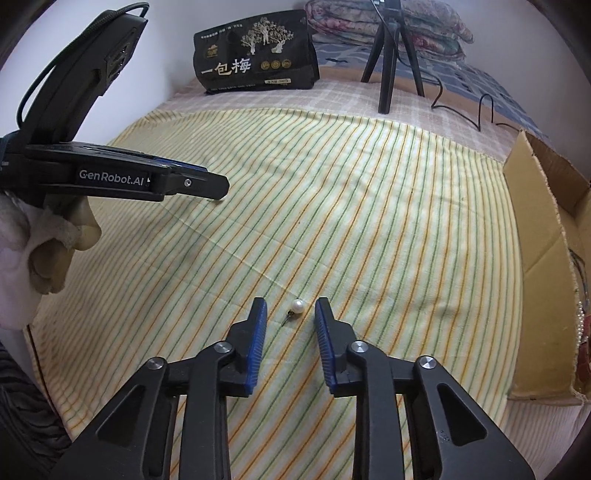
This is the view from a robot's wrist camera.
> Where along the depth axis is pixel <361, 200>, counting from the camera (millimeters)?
Estimated at 168 mm.
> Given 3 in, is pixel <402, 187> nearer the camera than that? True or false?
false
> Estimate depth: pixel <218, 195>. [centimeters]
16.0 cm or so.
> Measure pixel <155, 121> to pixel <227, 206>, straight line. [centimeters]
It's about 32.6 cm.
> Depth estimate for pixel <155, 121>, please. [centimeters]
The camera is 33.1 cm from pixel <155, 121>.
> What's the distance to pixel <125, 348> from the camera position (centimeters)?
12.7 cm.
